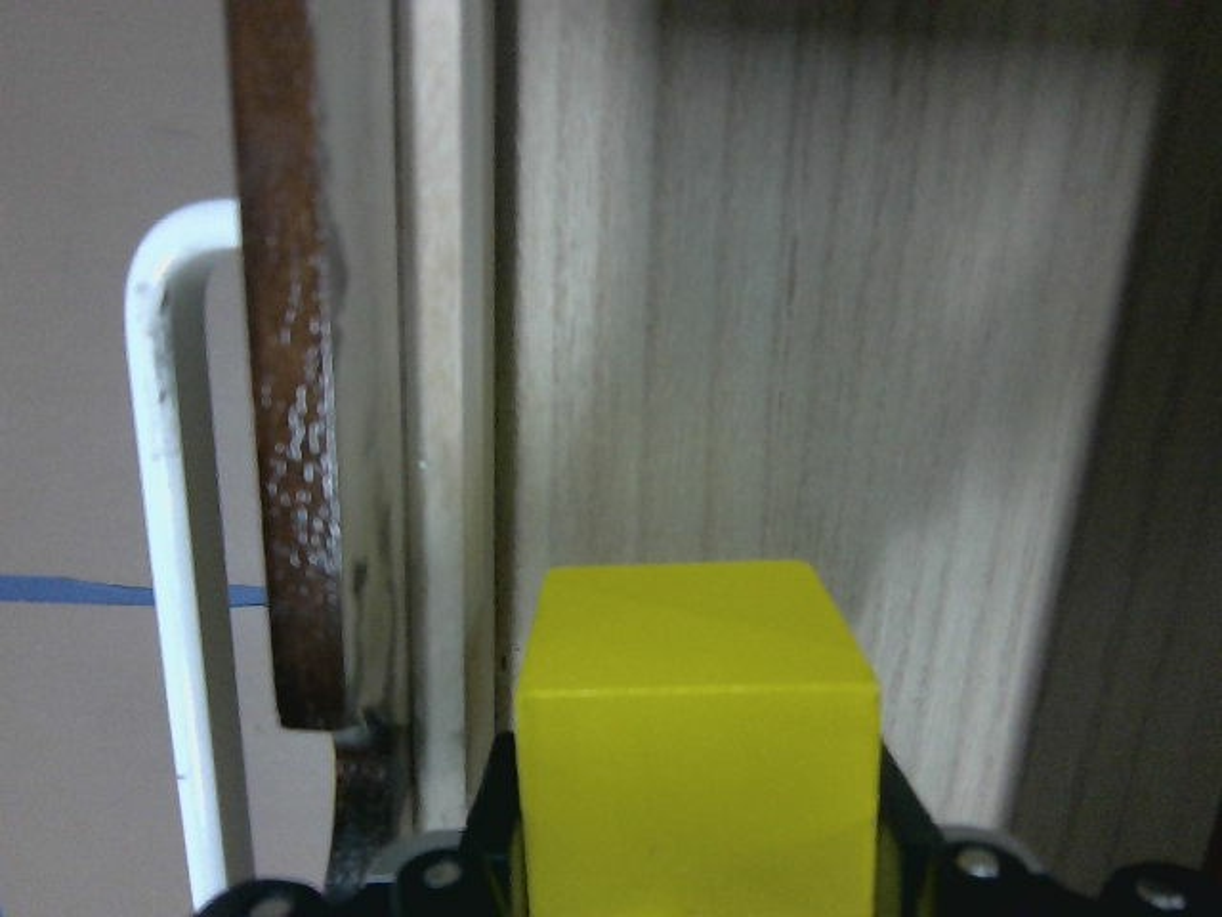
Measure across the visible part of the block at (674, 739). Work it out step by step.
Actual span ≈ 5.0 cm
Opposite edges: (516, 739), (881, 739)
Span in pixels = 881 − 516 = 365 px
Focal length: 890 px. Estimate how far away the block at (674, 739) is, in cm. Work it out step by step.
Depth = focal length × actual span ÷ span in pixels = 890 × 5.0 ÷ 365 = 12.2 cm
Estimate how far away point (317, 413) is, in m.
0.10
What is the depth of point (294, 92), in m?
0.09
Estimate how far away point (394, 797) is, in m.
0.14
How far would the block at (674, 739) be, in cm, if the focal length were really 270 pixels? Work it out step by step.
Depth = focal length × actual span ÷ span in pixels = 270 × 5.0 ÷ 365 = 3.7 cm
